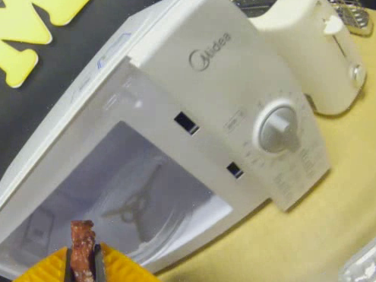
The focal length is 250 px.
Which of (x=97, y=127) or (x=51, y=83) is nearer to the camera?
(x=97, y=127)

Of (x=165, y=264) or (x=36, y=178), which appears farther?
(x=165, y=264)

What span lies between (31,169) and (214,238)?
24.1 centimetres

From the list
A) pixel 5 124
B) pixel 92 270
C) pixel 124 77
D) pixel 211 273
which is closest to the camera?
pixel 92 270

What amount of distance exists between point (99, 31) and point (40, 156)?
0.50 m

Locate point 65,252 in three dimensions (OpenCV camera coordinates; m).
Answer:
(-0.065, 0.076, 0.115)

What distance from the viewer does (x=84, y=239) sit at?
0.12 meters

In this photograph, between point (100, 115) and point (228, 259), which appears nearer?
point (100, 115)

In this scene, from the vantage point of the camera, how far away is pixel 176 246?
277 millimetres

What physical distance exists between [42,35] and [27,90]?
16.7 centimetres

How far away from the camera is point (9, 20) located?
0.40 metres

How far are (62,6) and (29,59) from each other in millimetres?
186

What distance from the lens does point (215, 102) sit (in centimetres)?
16.5

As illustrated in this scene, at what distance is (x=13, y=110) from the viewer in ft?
1.55

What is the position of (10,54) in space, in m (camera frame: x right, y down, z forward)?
(-0.389, -0.247, 0.422)

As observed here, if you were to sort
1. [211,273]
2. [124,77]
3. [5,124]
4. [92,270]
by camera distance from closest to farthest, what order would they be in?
[92,270], [124,77], [211,273], [5,124]

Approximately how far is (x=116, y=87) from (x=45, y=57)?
47.1 centimetres

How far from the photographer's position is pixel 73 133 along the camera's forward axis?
151mm

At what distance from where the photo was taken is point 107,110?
15.2 centimetres

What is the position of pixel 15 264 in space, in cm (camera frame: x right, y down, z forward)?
(-18.1, 16.9, 19.2)

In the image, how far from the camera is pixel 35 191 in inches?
6.29

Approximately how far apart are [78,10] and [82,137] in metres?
0.53

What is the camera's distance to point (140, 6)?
1.851 ft
